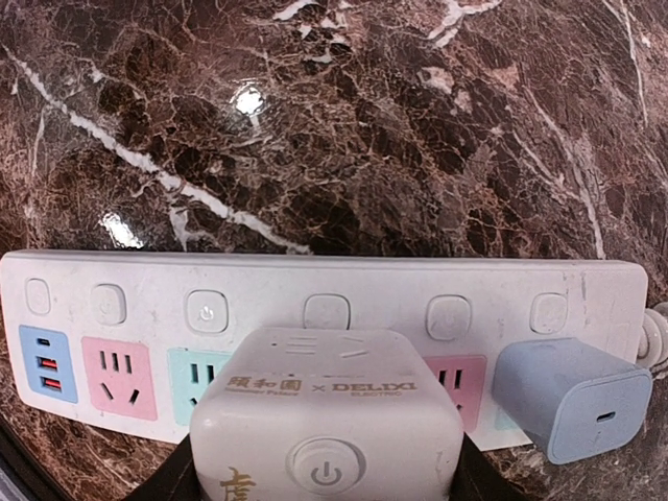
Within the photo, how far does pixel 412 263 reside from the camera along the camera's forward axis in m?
0.118

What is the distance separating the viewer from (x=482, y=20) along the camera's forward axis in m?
0.138

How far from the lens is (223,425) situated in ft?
0.201

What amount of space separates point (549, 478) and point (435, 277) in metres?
0.160

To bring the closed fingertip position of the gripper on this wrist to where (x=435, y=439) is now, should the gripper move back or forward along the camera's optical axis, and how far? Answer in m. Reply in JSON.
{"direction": "back", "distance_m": 0.033}

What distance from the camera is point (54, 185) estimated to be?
0.148 m

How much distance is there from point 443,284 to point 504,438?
73 mm

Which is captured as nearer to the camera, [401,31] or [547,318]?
[547,318]

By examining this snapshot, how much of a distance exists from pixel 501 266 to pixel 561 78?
0.360ft

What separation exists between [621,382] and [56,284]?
204mm

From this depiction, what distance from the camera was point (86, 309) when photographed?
0.393ft

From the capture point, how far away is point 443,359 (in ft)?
0.387

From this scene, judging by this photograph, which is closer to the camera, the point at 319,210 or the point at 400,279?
the point at 400,279

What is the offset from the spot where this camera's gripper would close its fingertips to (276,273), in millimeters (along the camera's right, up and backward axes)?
(-16, 44, -25)

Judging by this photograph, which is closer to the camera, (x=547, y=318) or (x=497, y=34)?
(x=547, y=318)

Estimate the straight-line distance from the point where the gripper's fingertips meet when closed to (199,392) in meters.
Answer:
0.053

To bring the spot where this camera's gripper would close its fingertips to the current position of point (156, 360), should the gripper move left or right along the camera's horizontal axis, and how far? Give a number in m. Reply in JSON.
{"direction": "left", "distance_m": 0.064}

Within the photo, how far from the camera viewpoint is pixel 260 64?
5.60 inches

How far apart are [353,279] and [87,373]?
117mm

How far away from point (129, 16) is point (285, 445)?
204mm

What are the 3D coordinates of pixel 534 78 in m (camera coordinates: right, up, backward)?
(0.102, 0.083, -0.139)

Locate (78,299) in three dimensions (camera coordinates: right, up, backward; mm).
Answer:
(-99, -19, -120)

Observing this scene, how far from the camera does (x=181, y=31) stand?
14.2cm

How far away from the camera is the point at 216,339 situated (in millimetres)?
119

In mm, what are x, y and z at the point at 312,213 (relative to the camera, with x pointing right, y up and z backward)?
(-5, 16, -146)
